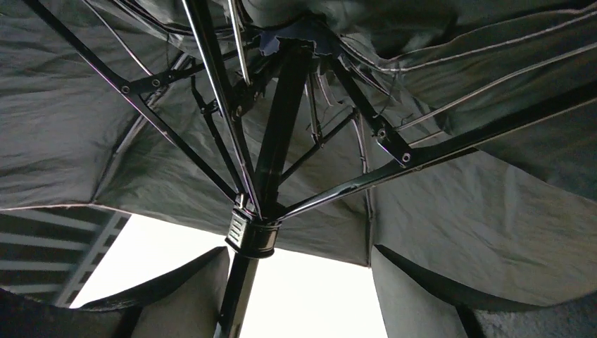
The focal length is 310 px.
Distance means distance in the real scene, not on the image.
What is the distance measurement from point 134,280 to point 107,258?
103mm

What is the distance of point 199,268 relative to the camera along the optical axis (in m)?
0.103

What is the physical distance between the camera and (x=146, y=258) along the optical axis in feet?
2.503

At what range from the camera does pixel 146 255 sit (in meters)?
0.766

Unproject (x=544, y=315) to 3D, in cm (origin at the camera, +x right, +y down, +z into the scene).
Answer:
(3.4, 2.0, 4.2)

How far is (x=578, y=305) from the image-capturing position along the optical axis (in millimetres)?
39

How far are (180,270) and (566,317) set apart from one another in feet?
0.325

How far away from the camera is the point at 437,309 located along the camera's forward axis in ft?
0.246

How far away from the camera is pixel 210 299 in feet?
0.368

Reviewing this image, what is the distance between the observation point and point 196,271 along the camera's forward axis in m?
0.099

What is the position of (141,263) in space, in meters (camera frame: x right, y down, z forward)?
(-0.406, 0.225, 0.760)

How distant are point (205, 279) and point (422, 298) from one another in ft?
0.233

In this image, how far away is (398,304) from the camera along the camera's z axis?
10.4 cm

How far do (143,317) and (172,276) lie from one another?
0.032 meters

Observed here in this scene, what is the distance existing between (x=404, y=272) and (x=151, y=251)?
805mm

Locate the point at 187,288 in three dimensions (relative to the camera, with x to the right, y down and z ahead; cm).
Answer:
(-3.5, 3.4, 9.0)

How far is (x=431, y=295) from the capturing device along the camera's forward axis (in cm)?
8.0
